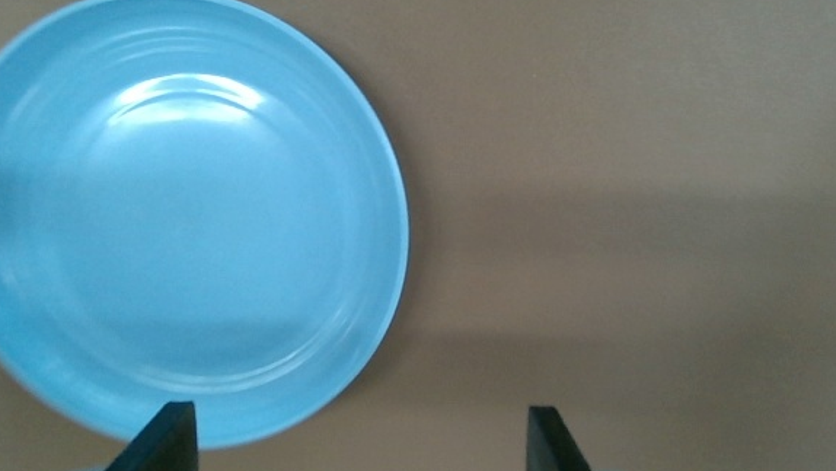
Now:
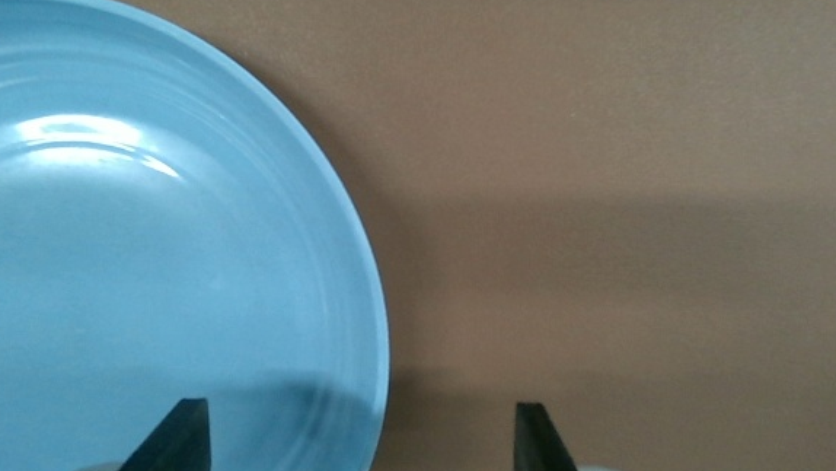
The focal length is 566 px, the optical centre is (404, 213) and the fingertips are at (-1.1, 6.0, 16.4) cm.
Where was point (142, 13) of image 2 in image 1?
[246, 6]
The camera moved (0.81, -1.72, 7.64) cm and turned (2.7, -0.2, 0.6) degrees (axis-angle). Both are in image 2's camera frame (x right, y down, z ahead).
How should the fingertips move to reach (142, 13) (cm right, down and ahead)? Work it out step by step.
Same point in image 1: (246, 6)
Lens distortion: small
Without the rotation = (246, 6) rotated by (-2.7, 0.2, -0.6) degrees = (249, 38)
Shift in x = 249 - 142 = 107 px
Pixels from centre = 249 - 404 = -155 px
Depth = (focal length * move right - pixels from centre * move ahead) / shift = (566 * 0.81 - (-155) * 7.64) / 107 = (458.46 - (-1184.2)) / 107 = 1642.66 / 107 = 15.4 cm
Right of the camera ≈ -7.2 cm
Down from the camera ≈ -5.5 cm
Offset = (right, down, depth) - fingertips = (-7.2, -5.5, 15.4) - (-1.1, 6.0, 16.4) = (-6.1, -11.5, -1.0) cm
If I closed now, would that point be between the fingertips? no
